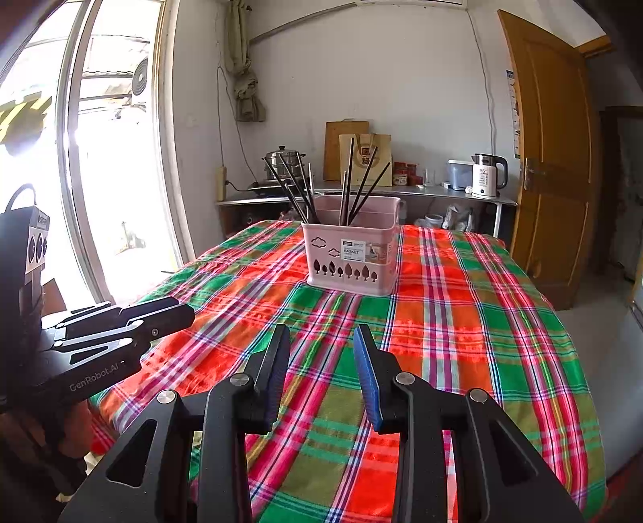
**Depth order question: does the spot at (150, 168) come after the spot at (520, 182) going away from the camera? Yes or no?**
yes

**Which of the spot at (468, 388) or the spot at (252, 68) is the shorter distance from the camera? Reply in plain English.**
In this photo, of the spot at (468, 388) and the spot at (252, 68), the one closer to the camera is the spot at (468, 388).

**Next, the distance between the spot at (329, 291) and the spot at (295, 403). Reply in plain English.**
In the real scene, the spot at (329, 291) and the spot at (295, 403) are separated by 21.5 centimeters, point to point.

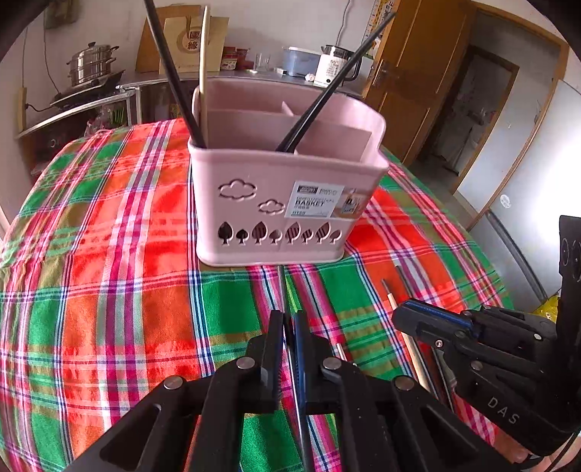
**Depth order question: does the spot at (189, 72) come after the spot at (172, 171) going away from the camera? Yes or no?**
yes

**Which of the spot at (337, 402) or the spot at (342, 296) is the shorter distance from the camera? Reply in plain English.**
In this photo, of the spot at (337, 402) and the spot at (342, 296), the one closer to the camera is the spot at (337, 402).

**Next, the distance between the spot at (333, 182) and the spot at (172, 171). Reply in plain English.**
In the real scene, the spot at (333, 182) and the spot at (172, 171) are separated by 22.8 centimeters, point to point.

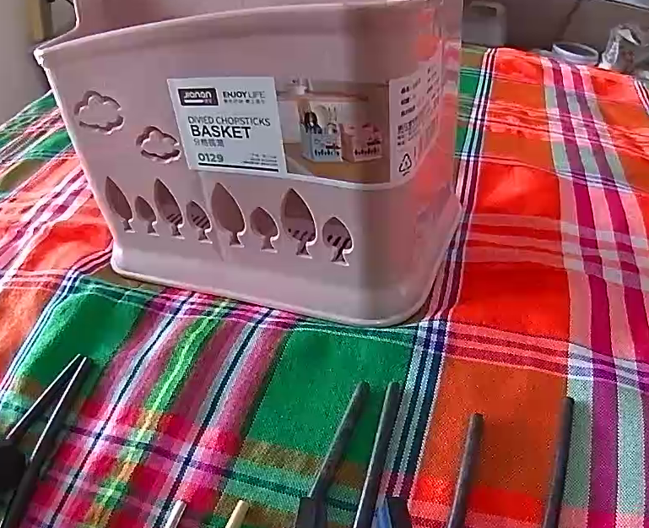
**Depth order question: does the spot at (214, 29) come after the spot at (140, 252) going away from the camera? Yes or no?**
no

**Which of the spot at (20, 252) or the spot at (140, 342) is the shorter distance from the camera? Reply in plain English.**
In this photo, of the spot at (20, 252) and the spot at (140, 342), the one closer to the camera is the spot at (140, 342).

**Next, the distance between the spot at (140, 252) and the spot at (214, 29). Reply in plain English.**
In the real scene, the spot at (140, 252) and the spot at (214, 29) are separated by 11.4 centimeters, point to point.

